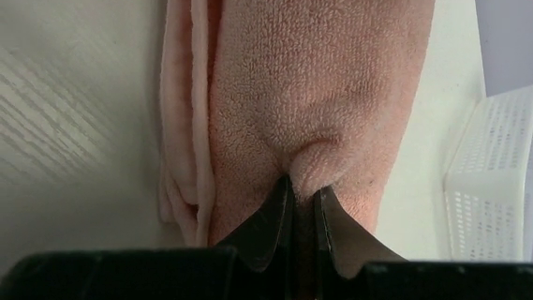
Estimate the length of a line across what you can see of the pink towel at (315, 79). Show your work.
True size ≈ 10.2 cm
Endpoints: (161, 79), (418, 79)
Size in pixels = 418 - 161 = 257 px
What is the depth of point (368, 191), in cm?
15.1
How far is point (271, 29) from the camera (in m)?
0.12
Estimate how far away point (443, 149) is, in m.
0.53
